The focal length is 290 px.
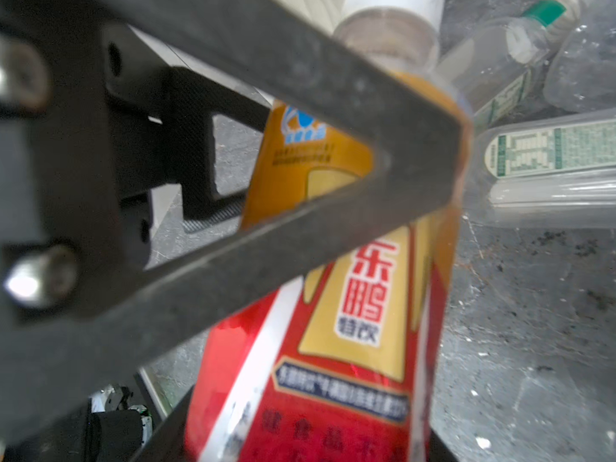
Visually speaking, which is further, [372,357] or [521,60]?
[521,60]

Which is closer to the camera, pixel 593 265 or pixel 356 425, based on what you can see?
pixel 356 425

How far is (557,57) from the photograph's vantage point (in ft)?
0.666

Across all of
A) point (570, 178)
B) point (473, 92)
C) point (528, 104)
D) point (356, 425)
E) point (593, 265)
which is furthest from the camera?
point (528, 104)

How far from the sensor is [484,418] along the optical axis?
0.199 metres

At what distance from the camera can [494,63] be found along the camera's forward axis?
8.55 inches

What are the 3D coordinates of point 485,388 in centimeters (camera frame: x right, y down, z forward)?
(12.3, 10.3, 20.4)

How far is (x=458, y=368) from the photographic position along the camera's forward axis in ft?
0.708

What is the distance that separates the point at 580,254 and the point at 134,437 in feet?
1.538

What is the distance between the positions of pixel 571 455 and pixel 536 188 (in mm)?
148

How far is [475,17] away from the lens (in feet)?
1.025

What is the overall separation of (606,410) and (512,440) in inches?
2.08

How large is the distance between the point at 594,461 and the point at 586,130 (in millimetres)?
177

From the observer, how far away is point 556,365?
0.625 ft

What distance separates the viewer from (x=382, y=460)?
5.3cm

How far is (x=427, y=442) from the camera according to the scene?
0.062 m

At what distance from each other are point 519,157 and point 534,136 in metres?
0.015

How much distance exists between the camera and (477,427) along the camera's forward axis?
7.85 inches

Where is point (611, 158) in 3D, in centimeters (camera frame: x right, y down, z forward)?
(16.4, -3.7, 16.3)

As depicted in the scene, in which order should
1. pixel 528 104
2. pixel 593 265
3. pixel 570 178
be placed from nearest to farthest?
pixel 570 178
pixel 593 265
pixel 528 104

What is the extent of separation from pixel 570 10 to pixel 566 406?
262 mm

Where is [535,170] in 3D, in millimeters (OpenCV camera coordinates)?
(137, -34, 180)

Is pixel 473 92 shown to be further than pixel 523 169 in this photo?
Yes
